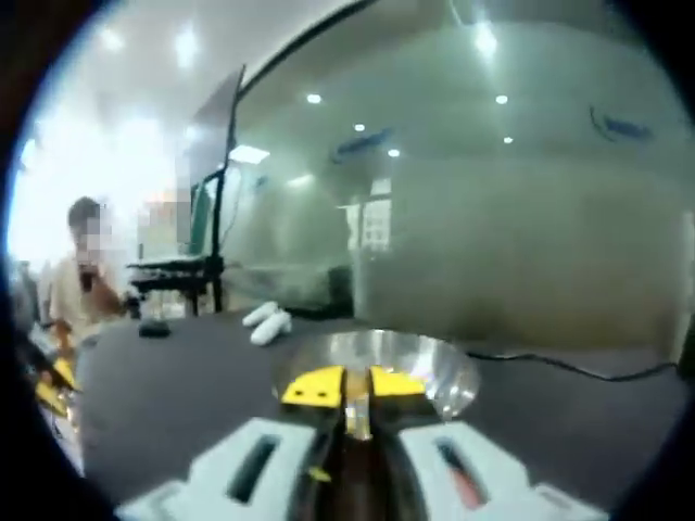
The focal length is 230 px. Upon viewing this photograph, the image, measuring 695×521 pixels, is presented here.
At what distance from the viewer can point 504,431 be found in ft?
0.543

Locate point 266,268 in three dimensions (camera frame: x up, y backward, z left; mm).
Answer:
(-27, -979, 414)

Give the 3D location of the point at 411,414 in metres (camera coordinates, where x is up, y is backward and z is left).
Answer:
(-0.055, -0.068, -0.019)

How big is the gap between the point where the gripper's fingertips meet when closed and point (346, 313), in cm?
59.2

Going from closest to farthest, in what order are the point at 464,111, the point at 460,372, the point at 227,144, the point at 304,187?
1. the point at 460,372
2. the point at 464,111
3. the point at 227,144
4. the point at 304,187

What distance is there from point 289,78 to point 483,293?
4.116 ft

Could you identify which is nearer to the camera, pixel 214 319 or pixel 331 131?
pixel 214 319

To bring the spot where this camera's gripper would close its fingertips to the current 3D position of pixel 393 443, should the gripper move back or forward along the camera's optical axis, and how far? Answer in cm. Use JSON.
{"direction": "back", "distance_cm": 7.4}

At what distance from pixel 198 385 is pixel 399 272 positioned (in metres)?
0.515

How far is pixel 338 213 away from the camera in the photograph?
698mm

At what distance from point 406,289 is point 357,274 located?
0.163 m

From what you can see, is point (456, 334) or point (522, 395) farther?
point (456, 334)

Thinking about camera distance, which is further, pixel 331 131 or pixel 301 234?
pixel 301 234

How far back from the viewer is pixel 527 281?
37.7 cm

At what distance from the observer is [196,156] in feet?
2.032

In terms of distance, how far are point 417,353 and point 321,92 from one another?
3.047ft

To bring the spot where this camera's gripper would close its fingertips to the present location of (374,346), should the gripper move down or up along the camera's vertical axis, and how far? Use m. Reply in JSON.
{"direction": "down", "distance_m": 0.043}

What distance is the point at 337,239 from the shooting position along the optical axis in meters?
0.709

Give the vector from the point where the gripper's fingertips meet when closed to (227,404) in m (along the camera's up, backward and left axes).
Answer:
(-0.130, -0.092, 0.182)

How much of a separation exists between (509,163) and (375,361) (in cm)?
47.1

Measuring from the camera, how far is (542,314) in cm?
35.2

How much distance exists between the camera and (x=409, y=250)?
0.563 m

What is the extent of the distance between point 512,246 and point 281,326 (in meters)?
0.528

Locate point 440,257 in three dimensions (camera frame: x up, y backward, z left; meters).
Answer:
(0.011, -0.512, -0.193)

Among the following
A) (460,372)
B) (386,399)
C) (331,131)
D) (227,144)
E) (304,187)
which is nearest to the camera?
(386,399)

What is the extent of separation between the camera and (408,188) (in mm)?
549

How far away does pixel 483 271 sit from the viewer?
0.443 meters
